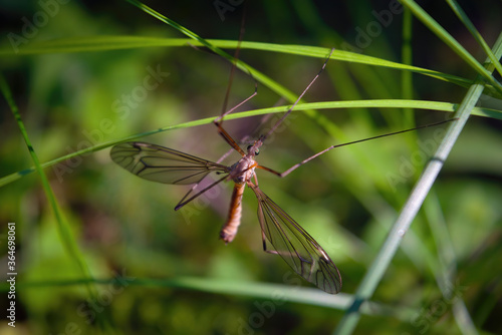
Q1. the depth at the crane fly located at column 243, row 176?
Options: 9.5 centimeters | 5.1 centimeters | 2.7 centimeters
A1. 9.5 centimeters

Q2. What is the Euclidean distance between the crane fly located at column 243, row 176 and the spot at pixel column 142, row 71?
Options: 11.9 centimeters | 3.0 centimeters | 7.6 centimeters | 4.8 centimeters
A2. 4.8 centimeters

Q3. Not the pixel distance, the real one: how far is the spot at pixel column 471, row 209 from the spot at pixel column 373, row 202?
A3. 1.9 centimeters

